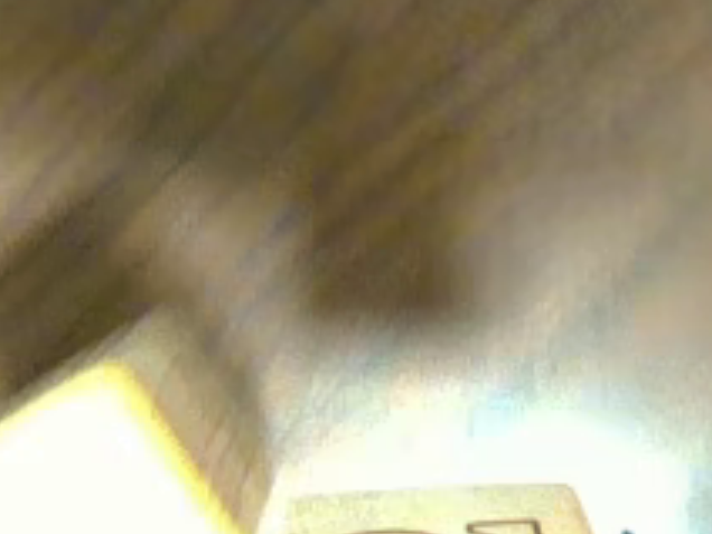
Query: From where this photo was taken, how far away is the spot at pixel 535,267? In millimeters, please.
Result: ~148 mm
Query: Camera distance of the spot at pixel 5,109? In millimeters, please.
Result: ~149 mm
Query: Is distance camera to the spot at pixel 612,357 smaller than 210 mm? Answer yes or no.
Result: yes
